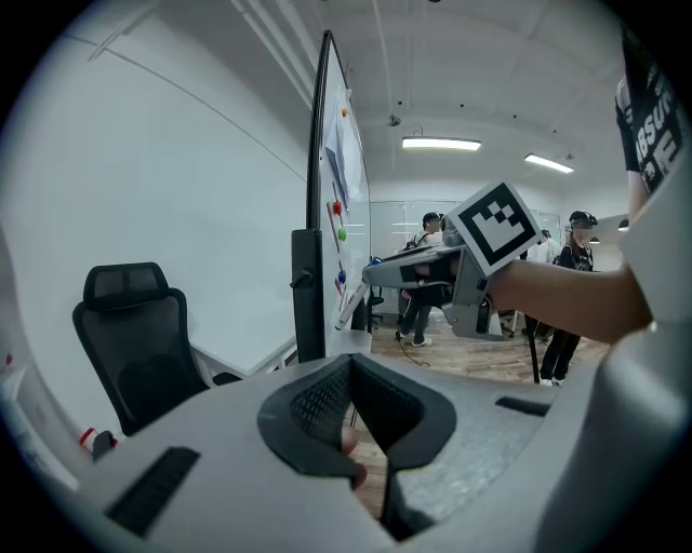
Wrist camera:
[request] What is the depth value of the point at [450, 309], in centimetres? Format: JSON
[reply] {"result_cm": 16.2}
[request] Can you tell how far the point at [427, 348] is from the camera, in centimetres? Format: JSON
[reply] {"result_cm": 192.2}
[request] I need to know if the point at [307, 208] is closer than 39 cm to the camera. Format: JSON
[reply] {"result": true}
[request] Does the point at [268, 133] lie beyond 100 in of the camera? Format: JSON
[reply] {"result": false}
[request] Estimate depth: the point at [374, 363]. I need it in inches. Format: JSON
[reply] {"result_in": 3.7}
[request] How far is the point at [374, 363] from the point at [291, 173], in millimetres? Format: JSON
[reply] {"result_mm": 2114}
